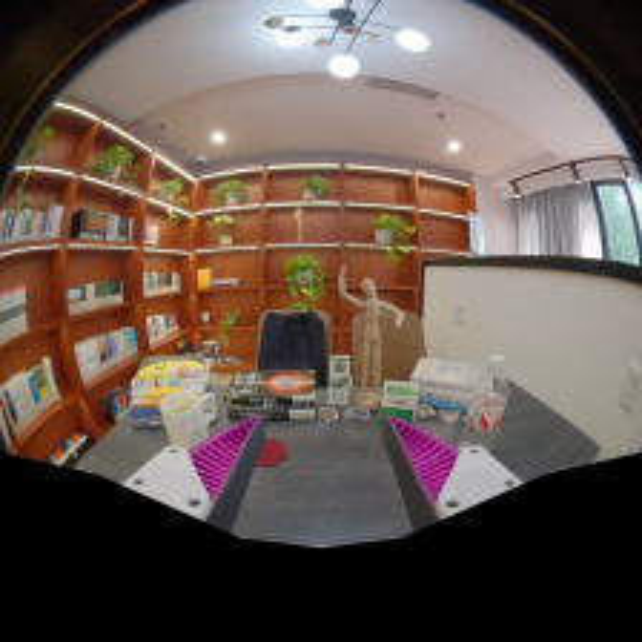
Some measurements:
What is the depth value of the spot at <161, 322>? Measure in centimeters. A rough figure will do. Write numbers in words. Answer: Two hundred six centimetres.
Looking at this photo, what's the depth of the spot at <170, 328>? Measure in centimeters. A rough figure will do. Write numbers in words. Answer: Two hundred twenty-three centimetres.
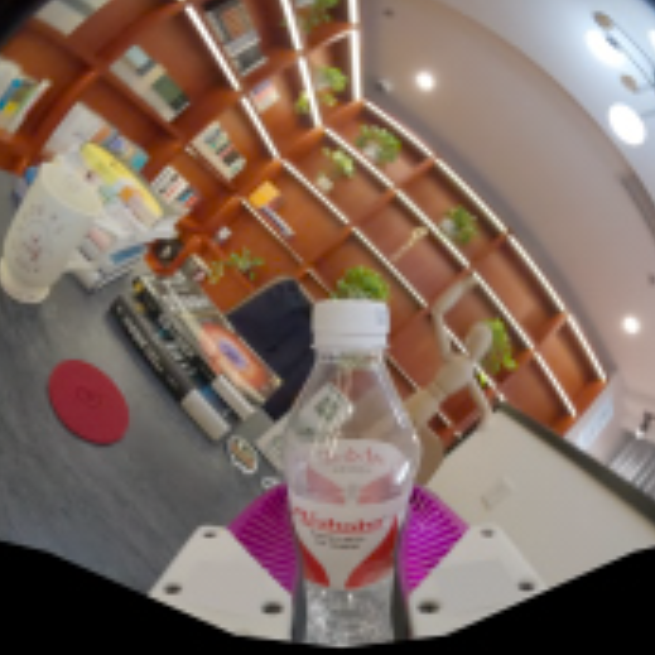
What is the depth value of the spot at <554, 244>? Measure in centimeters. A rough figure will do. Write numbers in words. Answer: One hundred ninety-three centimetres.
Looking at this photo, what's the depth of the spot at <206, 369>? Measure in centimeters. A rough figure will do. Write numbers in words. Answer: Thirty-eight centimetres.
